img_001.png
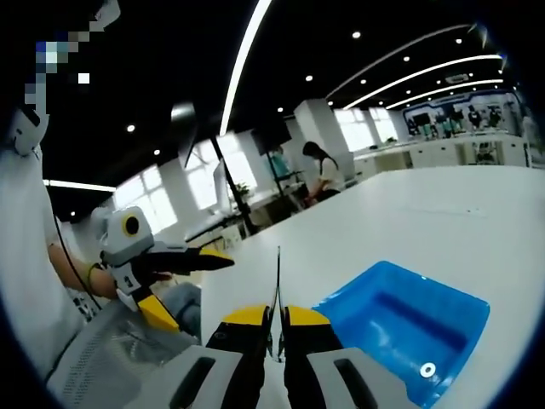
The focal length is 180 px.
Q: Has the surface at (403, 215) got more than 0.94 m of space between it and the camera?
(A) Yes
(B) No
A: B
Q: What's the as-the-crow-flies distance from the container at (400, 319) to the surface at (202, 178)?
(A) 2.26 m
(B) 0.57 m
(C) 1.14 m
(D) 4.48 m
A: D
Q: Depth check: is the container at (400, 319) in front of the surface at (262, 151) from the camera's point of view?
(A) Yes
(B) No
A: A
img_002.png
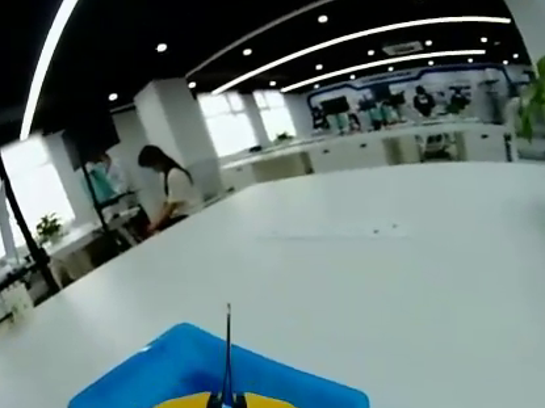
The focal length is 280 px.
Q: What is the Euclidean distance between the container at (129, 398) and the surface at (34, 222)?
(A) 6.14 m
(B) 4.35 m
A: B
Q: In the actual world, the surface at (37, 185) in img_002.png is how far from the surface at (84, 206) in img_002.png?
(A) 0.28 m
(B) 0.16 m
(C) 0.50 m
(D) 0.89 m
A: D
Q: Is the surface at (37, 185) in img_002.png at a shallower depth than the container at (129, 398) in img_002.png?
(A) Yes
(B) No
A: B
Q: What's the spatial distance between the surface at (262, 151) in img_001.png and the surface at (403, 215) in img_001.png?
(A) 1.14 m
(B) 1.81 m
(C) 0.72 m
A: B
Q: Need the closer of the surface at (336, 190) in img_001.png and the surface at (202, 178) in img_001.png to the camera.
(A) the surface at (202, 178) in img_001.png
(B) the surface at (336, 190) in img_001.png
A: B
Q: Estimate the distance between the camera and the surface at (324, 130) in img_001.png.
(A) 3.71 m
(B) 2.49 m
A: A
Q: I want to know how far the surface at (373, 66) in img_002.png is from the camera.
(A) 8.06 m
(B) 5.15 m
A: B
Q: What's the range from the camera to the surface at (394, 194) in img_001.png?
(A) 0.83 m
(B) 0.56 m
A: B
